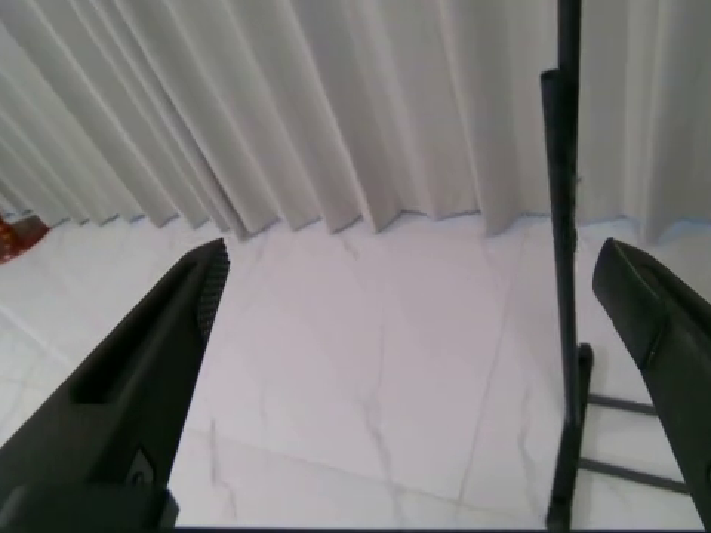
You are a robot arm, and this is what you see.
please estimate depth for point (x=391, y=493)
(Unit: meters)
0.98 metres
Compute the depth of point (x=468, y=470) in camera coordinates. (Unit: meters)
0.97 metres
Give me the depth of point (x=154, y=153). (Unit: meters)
1.80 metres
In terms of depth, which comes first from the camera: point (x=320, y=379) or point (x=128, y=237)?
Point (x=320, y=379)
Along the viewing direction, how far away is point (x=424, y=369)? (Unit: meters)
1.18 metres
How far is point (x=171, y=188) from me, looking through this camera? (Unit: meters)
1.88 metres
